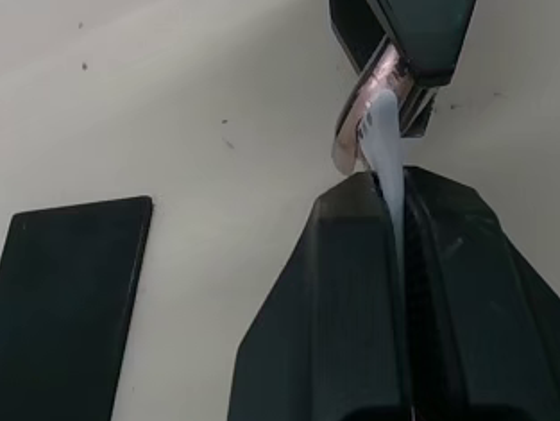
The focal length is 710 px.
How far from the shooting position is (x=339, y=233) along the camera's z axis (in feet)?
0.237

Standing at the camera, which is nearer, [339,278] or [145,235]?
[339,278]

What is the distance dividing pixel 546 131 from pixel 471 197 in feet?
0.363

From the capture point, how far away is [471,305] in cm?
6.7

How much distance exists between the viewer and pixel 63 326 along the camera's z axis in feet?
0.761

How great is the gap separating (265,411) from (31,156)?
24.2 centimetres

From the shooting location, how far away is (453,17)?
0.324 feet

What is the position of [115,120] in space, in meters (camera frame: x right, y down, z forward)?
(-0.061, -0.034, 0.267)

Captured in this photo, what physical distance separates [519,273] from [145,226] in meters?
0.177

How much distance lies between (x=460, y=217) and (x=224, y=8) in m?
0.208

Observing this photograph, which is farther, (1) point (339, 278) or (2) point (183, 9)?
(2) point (183, 9)

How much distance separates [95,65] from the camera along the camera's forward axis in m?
0.286

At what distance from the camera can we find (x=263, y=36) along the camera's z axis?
248 millimetres

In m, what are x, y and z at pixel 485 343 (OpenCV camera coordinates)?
(0.018, 0.012, 0.063)

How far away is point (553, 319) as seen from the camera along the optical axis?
2.68 inches

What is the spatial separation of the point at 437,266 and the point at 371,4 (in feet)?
0.155

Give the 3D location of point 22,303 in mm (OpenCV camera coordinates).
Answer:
(-85, 30, 245)

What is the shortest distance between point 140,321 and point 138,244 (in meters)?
0.025

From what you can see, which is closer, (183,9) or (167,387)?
(167,387)

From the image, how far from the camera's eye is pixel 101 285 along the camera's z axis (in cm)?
23.2

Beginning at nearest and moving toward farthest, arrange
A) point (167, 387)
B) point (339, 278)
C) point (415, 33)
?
point (339, 278)
point (415, 33)
point (167, 387)

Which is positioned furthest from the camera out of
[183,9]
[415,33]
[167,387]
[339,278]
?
[183,9]

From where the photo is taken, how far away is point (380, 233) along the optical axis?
2.84 inches
